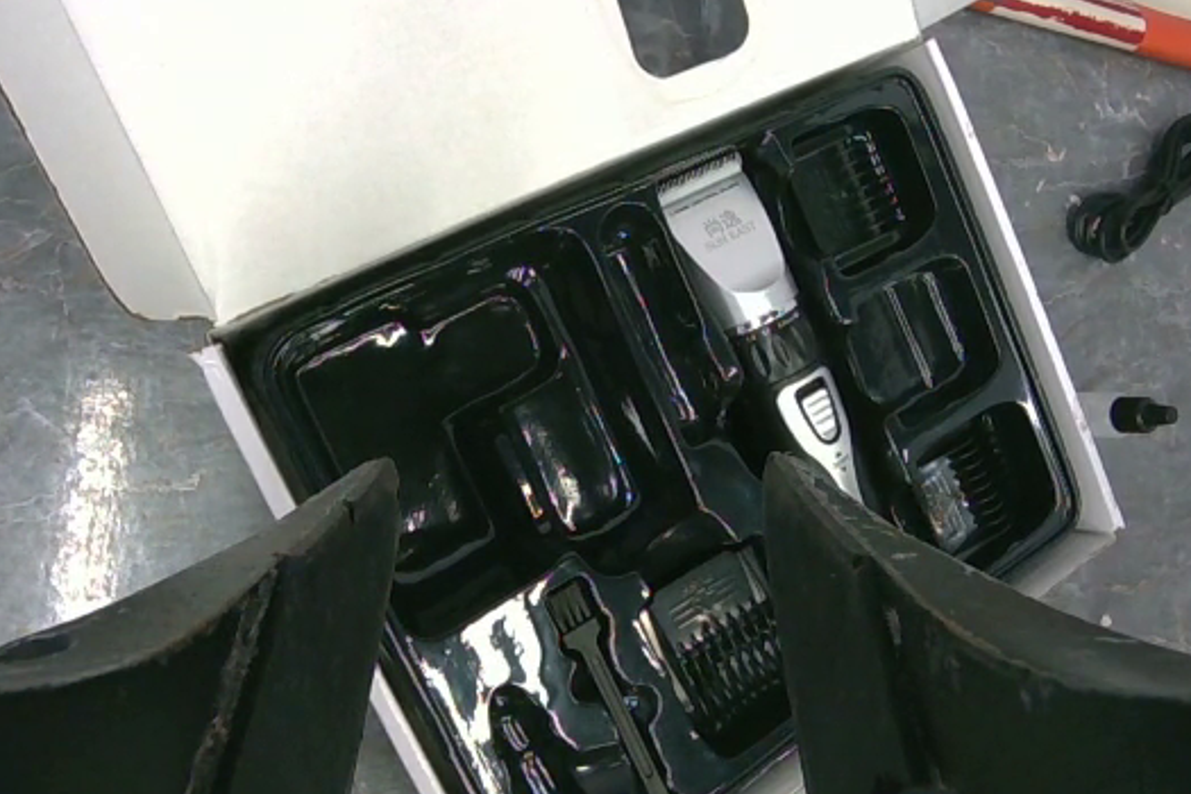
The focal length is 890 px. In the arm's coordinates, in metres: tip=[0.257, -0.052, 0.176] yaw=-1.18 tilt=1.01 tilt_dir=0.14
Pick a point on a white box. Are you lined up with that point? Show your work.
White box: at (291, 44)
Spot straight below the gripper: (412, 457)
Offset right in the image ≈ -0.043 m
Offset up in the image ≈ 0.108 m
Image right, in the arm's axes = (cos(yaw), sin(yaw)) = (cos(-1.18), sin(-1.18)) = (0.381, -0.925)
Image up, in the arm's axes = (-sin(yaw), cos(yaw)) = (0.925, 0.381)
Move = offset right × image right + offset up × image up = -0.043 × (0.381, -0.925) + 0.108 × (0.925, 0.381) = (0.084, 0.081) m
Goal = tip + move = (0.257, -0.052) + (0.084, 0.081) = (0.341, 0.029) m
Length of the move = √(0.084² + 0.081²) = 0.117 m
Lined up (within 0.02 m)? 0.117 ≥ 0.02, so no
